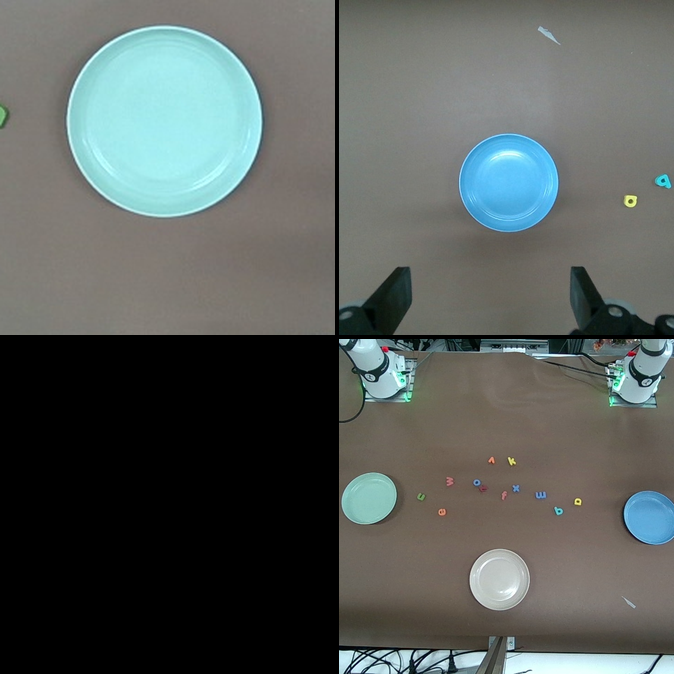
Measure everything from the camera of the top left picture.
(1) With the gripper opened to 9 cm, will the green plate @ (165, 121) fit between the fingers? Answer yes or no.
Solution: No
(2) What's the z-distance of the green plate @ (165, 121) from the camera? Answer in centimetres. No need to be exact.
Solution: 60
